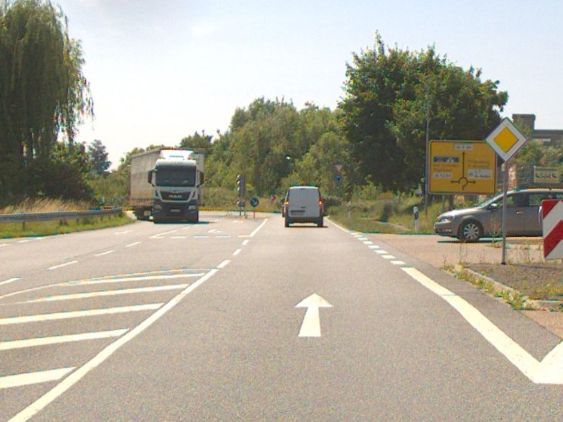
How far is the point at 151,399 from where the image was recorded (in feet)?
32.3

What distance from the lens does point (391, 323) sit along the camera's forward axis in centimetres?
1506

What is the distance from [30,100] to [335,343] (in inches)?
2677

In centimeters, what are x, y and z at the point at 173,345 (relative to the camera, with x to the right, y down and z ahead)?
(-108, 129, 1305)

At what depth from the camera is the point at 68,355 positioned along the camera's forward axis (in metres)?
12.5

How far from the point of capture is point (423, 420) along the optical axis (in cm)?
890

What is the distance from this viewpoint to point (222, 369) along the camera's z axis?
1144 cm

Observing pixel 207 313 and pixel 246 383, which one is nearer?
pixel 246 383

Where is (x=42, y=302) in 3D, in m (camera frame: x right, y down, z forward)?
(-3.31, 1.20, 18.20)

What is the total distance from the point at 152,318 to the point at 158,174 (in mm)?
55701

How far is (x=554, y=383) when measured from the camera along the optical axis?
10.4 metres

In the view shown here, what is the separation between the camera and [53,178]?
75.3 m

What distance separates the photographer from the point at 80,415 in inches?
366

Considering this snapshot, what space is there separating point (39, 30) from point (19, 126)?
5.86 metres

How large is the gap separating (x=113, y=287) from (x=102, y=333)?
647 centimetres

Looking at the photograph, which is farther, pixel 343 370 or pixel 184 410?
pixel 343 370

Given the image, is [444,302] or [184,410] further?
[444,302]

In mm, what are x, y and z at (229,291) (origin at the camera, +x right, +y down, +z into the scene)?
(-781, 1156, 19699)

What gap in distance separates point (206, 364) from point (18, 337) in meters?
3.22

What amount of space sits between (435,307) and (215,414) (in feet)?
26.3

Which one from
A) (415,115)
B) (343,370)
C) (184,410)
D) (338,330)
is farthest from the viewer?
(415,115)

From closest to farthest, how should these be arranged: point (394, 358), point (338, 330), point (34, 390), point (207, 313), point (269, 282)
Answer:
point (34, 390) < point (394, 358) < point (338, 330) < point (207, 313) < point (269, 282)

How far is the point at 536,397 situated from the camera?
9696mm
